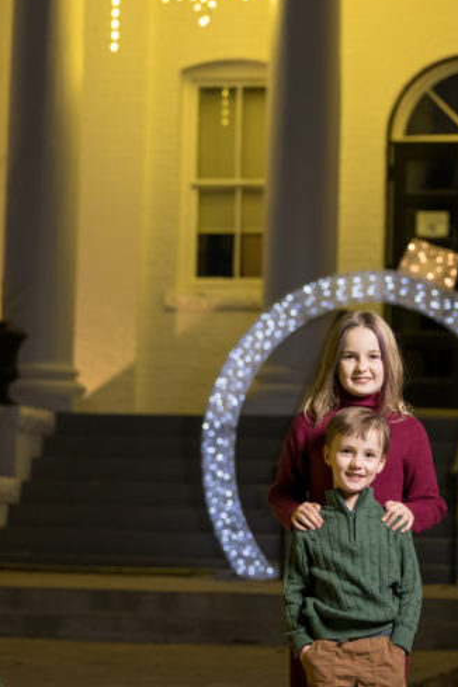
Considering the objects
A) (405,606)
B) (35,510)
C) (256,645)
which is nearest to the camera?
(405,606)

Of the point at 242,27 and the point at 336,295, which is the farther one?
the point at 242,27

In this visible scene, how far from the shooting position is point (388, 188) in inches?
878

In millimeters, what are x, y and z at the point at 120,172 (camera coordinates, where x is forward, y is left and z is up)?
(22486, 1092, 1719)

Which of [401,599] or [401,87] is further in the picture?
[401,87]

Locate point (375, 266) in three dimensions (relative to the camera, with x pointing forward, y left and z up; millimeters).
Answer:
(22152, -1452, 764)

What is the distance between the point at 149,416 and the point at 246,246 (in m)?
4.19

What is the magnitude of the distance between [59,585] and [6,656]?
70.0 inches

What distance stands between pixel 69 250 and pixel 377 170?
4012mm

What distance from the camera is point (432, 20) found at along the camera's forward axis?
2219cm

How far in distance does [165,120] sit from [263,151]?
1.04m

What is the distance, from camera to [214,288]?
22468mm

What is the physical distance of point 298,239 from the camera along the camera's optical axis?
732 inches

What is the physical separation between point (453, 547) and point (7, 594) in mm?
3152

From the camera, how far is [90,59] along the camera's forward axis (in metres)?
22.6

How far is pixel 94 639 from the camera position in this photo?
47.2ft

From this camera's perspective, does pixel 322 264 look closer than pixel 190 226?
Yes

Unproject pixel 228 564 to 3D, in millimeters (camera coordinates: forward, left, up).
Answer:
(16826, 5, -1654)

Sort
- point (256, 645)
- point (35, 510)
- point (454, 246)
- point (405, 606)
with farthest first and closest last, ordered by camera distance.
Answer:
point (454, 246), point (35, 510), point (256, 645), point (405, 606)

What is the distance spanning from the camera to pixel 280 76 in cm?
1875

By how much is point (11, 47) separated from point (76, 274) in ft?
8.24

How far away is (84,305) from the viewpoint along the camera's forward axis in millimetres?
22406

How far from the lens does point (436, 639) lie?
45.8 ft
